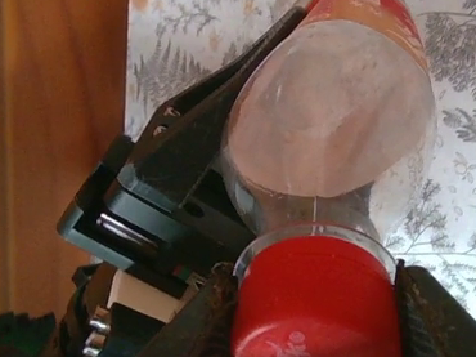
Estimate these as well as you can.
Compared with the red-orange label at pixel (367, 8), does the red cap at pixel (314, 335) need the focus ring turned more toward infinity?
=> No.
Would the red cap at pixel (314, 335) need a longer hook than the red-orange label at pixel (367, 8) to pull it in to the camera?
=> No.
